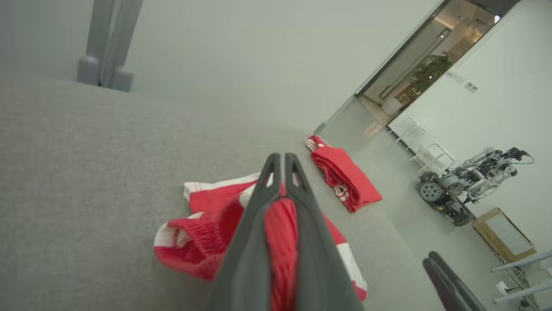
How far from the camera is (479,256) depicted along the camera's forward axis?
6.939 feet

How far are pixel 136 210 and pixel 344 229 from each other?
30.9cm

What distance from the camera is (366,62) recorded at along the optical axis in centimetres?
92.4

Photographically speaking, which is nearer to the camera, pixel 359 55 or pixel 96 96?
pixel 96 96

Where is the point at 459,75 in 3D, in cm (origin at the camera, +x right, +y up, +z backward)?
(271.0, 107.1, -299.9)

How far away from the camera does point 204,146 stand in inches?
11.66

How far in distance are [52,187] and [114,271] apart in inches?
3.33

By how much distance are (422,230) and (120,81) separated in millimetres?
2224

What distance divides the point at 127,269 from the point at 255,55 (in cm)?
62.9

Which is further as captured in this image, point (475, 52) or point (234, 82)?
point (475, 52)

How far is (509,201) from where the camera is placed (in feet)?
8.16

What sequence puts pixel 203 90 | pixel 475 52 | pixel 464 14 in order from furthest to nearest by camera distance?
pixel 464 14 > pixel 475 52 > pixel 203 90

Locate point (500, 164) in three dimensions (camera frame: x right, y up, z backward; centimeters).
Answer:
(229.0, -16.8, -204.1)

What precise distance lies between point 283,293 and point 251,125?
14.86 inches

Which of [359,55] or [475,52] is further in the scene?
[475,52]

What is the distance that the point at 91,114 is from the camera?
0.752 ft

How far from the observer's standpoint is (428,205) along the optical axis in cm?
223.4

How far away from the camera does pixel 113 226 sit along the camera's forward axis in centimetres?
16.6

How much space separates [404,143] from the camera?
3.46 m

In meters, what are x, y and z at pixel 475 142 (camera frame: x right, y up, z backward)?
(2.763, 0.078, -2.802)

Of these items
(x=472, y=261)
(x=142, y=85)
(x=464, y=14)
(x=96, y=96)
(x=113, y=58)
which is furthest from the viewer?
(x=464, y=14)

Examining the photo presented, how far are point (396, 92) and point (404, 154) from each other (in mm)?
1377

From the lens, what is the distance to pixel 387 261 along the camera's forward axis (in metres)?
0.38
